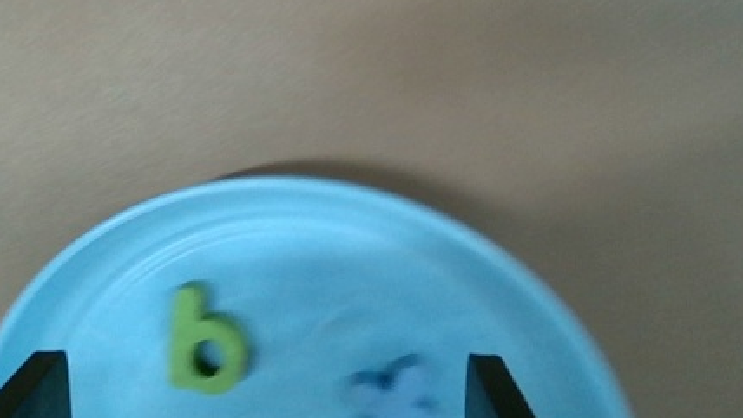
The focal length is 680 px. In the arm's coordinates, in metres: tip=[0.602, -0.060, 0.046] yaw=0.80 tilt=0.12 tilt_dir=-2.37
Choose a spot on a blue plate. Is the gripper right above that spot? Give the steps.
Blue plate: at (304, 252)
Where the gripper would land: (294, 324)
Gap right in the picture ≈ 0.005 m
Gap up in the picture ≈ 0.024 m
Picture right, in the arm's axes = (cos(yaw), sin(yaw)) = (cos(0.80), sin(0.80)) = (0.697, 0.717)
Picture up, in the arm's axes = (-sin(yaw), cos(yaw)) = (-0.717, 0.697)
Move = gap right × picture right + gap up × picture up = 0.005 × (0.697, 0.717) + 0.024 × (-0.717, 0.697) = (-0.014, 0.020) m
Goal = tip + move = (0.602, -0.060) + (-0.014, 0.020) = (0.588, -0.040) m
Length of the move = √((-0.014)² + 0.020²) = 0.024 m
Lined up (within 0.02 m)? 0.024 ≥ 0.02, so no
